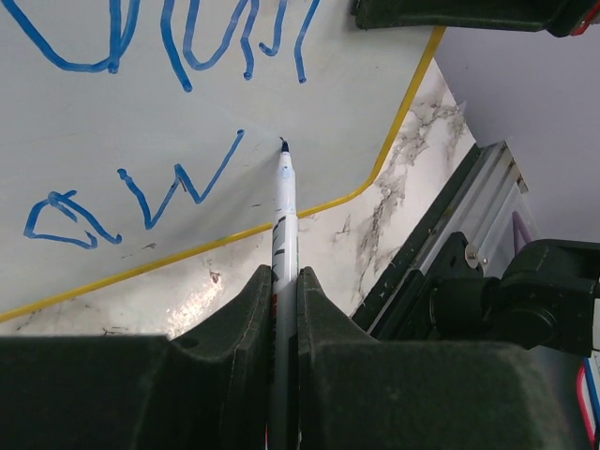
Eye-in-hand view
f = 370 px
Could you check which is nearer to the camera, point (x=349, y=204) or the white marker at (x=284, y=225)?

the white marker at (x=284, y=225)

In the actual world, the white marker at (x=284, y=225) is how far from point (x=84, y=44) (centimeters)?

8.1 centimeters

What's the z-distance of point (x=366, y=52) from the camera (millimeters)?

139 millimeters

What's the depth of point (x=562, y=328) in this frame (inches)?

10.7 inches

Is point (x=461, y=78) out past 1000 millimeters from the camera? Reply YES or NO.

NO

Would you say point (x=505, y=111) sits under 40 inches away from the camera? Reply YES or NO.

YES

